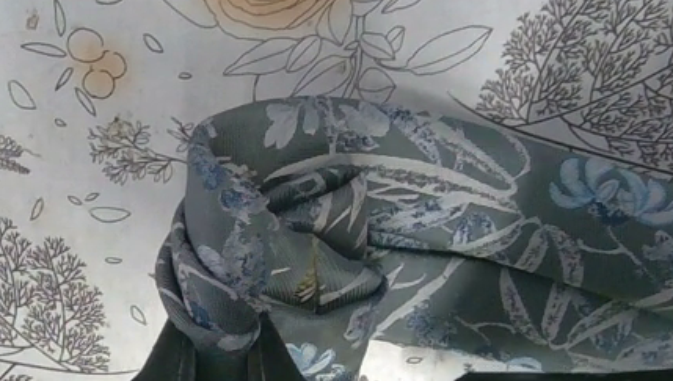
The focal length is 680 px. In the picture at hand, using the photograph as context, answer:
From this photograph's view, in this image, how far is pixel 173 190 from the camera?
0.178 m

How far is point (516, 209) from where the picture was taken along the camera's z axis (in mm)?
171

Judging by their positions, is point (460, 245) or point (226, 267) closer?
point (226, 267)

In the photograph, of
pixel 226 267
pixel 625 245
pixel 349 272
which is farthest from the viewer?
pixel 625 245

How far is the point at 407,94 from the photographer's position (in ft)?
0.566

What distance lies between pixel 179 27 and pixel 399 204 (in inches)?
2.74

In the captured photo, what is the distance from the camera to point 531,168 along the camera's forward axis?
0.557ft

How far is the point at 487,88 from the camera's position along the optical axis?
172 millimetres

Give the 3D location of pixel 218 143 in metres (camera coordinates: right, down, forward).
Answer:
(-0.027, -0.011, 0.152)

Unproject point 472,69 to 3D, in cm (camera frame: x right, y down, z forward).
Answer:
(3.2, -2.9, 17.1)

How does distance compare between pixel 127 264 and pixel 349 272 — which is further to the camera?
pixel 127 264

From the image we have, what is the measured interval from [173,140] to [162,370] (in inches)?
3.26

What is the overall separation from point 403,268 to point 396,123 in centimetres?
3.9

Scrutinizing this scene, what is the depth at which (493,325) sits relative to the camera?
0.185 metres

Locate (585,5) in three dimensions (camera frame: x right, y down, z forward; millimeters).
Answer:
(56, -42, 167)

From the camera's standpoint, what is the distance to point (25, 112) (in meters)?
0.171

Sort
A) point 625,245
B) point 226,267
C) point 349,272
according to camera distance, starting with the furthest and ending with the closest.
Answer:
point 625,245, point 349,272, point 226,267

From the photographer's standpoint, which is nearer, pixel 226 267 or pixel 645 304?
pixel 226 267

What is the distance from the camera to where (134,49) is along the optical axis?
0.547 feet

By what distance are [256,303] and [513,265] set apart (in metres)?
0.081

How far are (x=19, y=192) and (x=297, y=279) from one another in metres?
0.091

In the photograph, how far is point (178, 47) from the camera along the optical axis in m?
0.167

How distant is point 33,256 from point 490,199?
0.411 ft
